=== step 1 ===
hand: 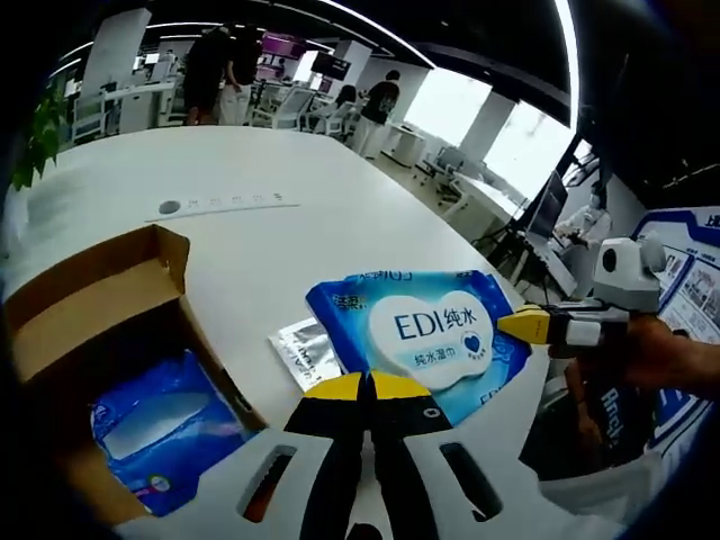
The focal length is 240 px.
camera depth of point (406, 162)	4284 mm
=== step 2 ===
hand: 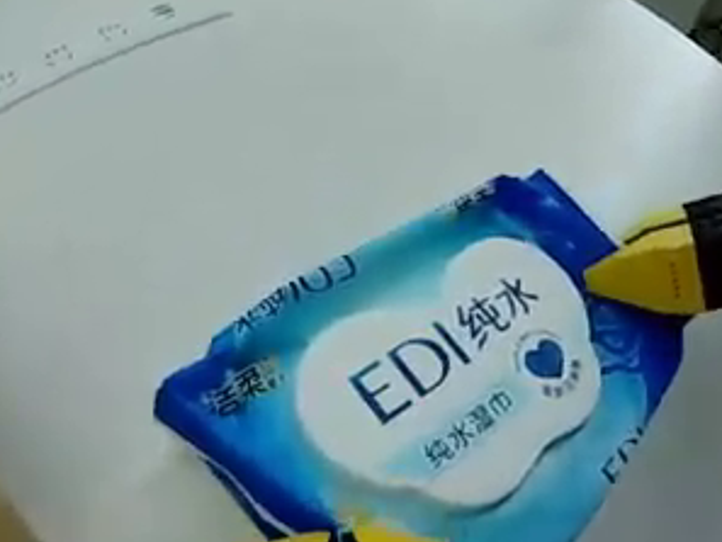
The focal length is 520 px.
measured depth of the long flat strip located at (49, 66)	282 mm
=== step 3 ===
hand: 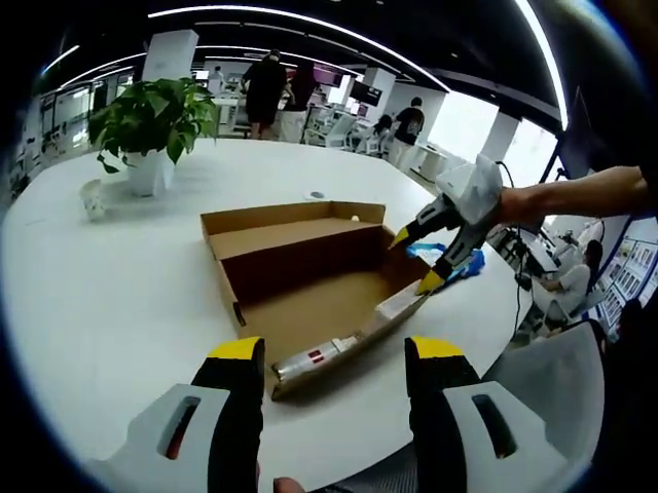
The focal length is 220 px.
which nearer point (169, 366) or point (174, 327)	point (169, 366)
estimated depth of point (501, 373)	290 mm
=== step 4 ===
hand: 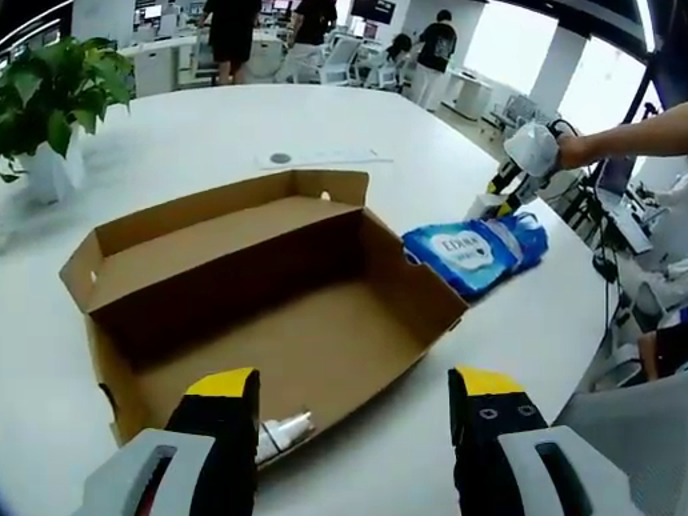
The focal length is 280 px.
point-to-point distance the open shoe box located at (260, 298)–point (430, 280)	175 mm
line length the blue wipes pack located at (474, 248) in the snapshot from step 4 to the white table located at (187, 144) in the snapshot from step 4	577 mm
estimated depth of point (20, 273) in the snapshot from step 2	195 mm
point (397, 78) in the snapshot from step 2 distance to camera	301 mm
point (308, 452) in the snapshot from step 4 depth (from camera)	203 mm
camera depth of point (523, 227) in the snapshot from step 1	700 mm
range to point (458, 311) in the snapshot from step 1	174 mm
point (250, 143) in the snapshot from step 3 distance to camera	879 mm
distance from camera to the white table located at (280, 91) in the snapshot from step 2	281 mm
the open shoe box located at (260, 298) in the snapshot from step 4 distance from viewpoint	291 mm
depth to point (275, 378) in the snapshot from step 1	198 mm
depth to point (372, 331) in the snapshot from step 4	299 mm
